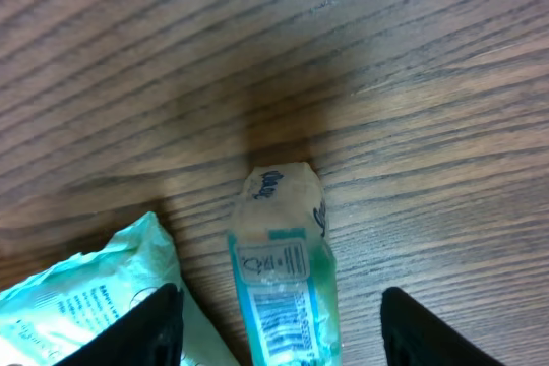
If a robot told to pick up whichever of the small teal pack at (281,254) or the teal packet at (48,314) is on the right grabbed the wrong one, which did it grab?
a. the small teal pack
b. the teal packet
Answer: b
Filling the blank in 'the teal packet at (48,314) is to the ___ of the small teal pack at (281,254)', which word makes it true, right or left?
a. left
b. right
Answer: a
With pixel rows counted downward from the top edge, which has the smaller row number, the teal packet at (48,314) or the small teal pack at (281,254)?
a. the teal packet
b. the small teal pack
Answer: b
